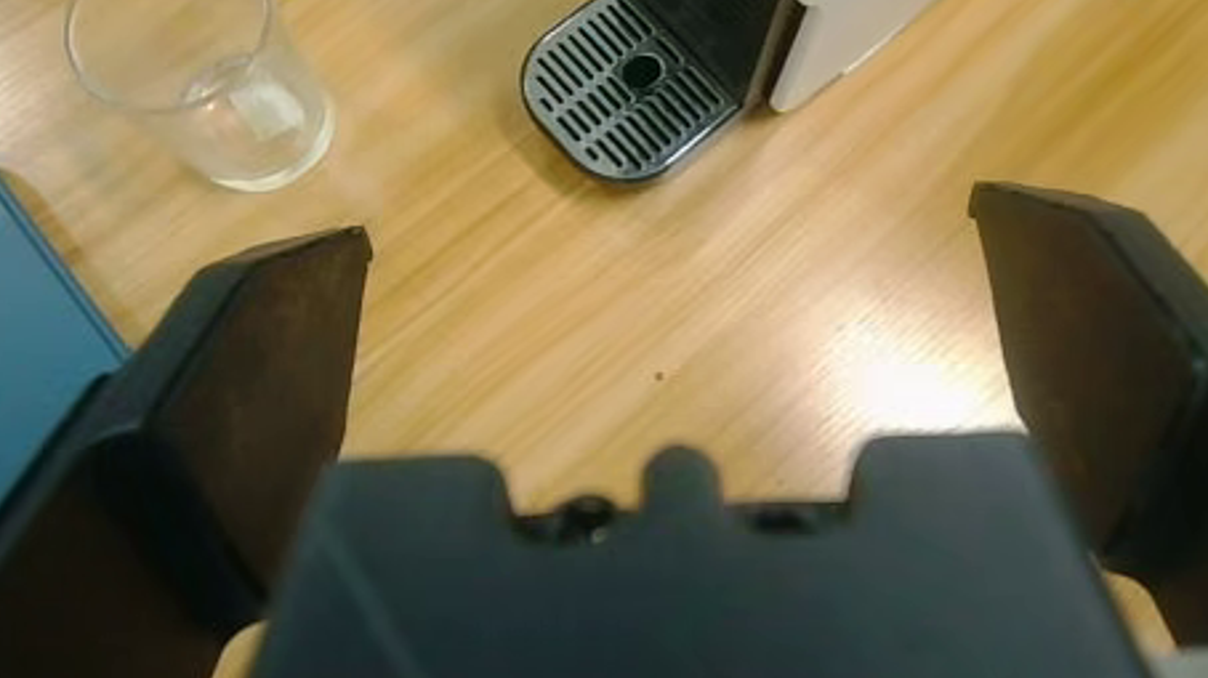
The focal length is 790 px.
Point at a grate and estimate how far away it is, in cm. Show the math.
Pixel: (613, 89)
Opposite edges: (553, 26), (681, 158)
Size in pixels = √((681 - 553)² + (158 - 26)²) = 184 px
Real size ≈ 8.5 cm
Distance = focal length · real size / size in pixels = 790 · 8.5 / 184 = 36.5 cm
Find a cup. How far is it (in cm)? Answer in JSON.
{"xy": [174, 30], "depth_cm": 32.8}
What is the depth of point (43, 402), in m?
0.326
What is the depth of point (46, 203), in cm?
34.7
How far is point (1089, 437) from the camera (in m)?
0.090
